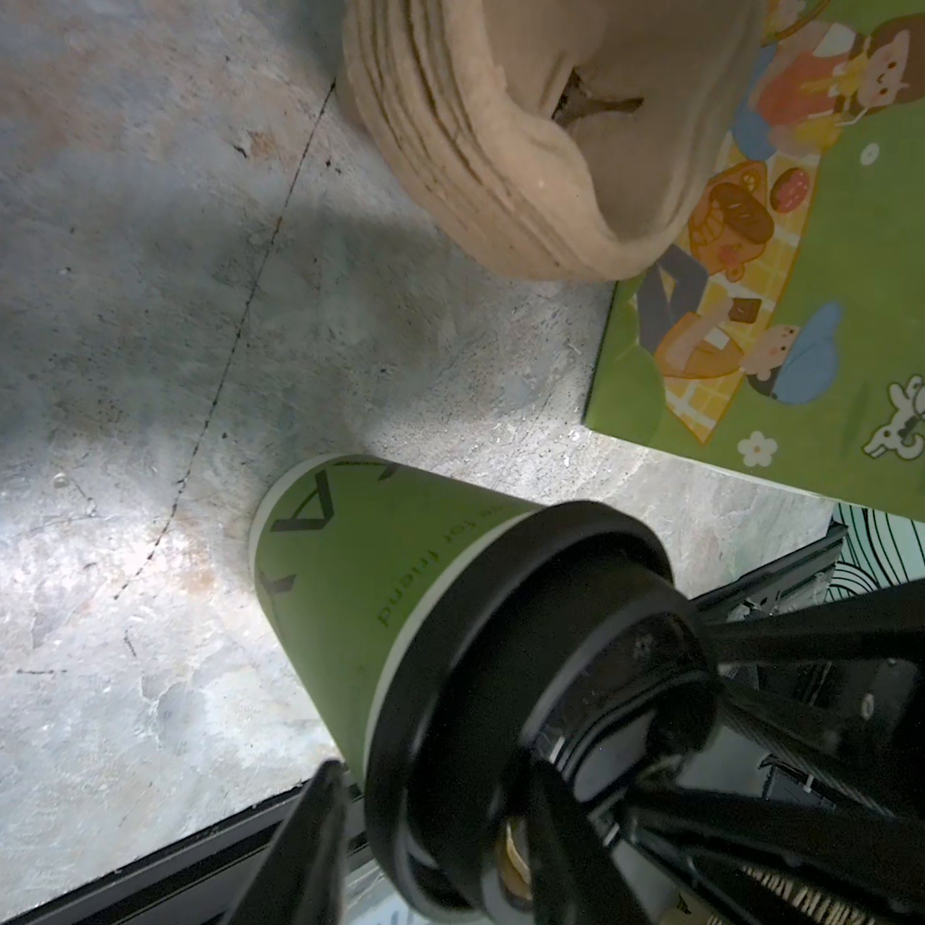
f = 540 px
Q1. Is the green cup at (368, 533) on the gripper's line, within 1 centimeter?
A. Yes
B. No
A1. B. No

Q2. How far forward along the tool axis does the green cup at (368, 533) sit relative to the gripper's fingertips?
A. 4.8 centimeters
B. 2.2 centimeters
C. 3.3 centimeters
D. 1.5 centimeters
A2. A. 4.8 centimeters

